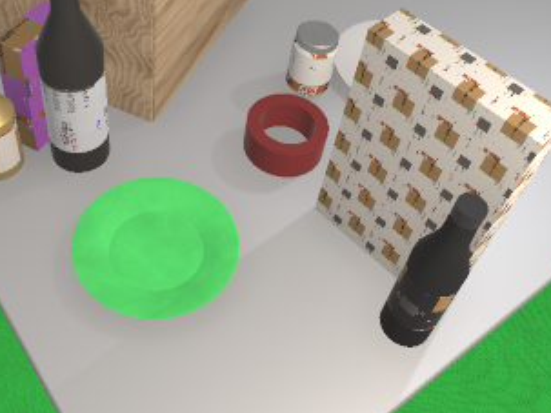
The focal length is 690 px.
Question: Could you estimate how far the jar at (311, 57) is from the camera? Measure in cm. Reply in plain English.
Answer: The jar at (311, 57) has a depth from the camera of 96.8 centimeters.

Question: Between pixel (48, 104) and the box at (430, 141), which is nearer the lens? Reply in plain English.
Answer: Looking at the box at (430, 141) and pixel (48, 104), what sits nearer the lens is the box at (430, 141).

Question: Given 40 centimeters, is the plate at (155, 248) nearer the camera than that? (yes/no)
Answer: no

